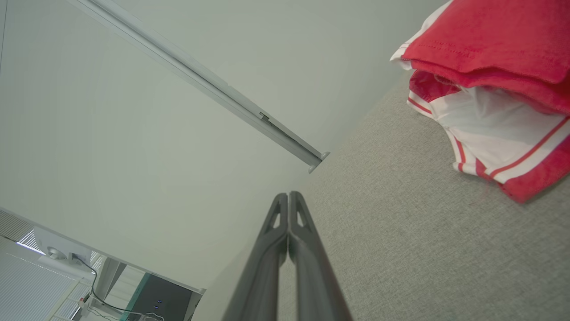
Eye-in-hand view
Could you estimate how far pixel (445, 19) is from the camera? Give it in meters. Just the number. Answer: 0.172
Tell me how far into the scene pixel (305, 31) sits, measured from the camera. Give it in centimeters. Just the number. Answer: 61.1
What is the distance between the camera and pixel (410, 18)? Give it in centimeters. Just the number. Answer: 59.0
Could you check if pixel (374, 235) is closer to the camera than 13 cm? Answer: No
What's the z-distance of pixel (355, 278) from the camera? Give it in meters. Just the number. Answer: 0.222
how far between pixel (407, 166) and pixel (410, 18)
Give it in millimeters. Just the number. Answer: 588
